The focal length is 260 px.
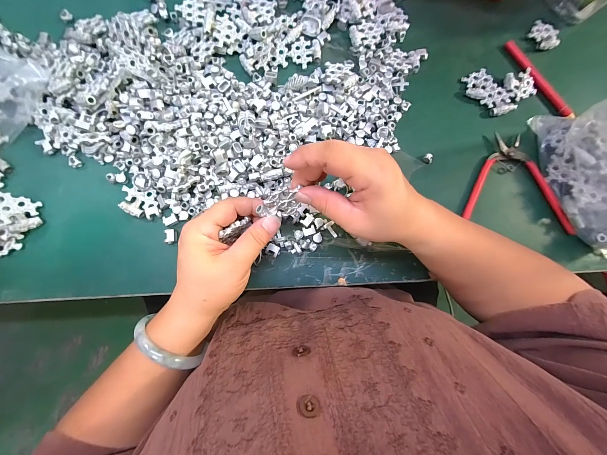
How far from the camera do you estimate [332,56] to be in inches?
13.21

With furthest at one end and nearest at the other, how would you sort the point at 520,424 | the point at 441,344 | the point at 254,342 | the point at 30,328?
1. the point at 30,328
2. the point at 254,342
3. the point at 441,344
4. the point at 520,424

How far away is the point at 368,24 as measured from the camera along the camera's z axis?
0.33 meters

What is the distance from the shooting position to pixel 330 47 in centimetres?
33.6

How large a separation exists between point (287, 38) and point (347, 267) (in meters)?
0.30

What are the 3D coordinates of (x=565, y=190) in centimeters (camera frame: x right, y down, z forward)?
(30.9, -4.3, 30.2)

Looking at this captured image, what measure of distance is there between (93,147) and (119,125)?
0.04 meters

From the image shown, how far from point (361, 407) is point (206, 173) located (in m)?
0.26

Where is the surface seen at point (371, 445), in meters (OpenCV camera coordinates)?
(0.039, 0.124, 0.146)

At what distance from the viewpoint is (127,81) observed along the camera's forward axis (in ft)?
0.96

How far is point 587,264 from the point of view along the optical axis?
0.32 metres

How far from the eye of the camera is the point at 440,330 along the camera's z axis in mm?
201

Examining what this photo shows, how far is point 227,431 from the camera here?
0.15 m

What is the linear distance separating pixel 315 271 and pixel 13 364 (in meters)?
1.25

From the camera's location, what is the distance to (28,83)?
10.69 inches

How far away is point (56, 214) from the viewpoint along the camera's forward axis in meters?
0.29

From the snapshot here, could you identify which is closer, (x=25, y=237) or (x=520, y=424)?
(x=520, y=424)

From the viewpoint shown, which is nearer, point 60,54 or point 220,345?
point 220,345

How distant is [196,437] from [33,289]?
0.861ft

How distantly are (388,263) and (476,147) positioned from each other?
0.19 meters

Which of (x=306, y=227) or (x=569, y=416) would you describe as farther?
(x=306, y=227)

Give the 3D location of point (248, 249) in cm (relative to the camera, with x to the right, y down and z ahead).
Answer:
(-4.5, 1.8, 21.1)

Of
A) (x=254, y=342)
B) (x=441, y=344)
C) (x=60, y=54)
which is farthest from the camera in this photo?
(x=60, y=54)
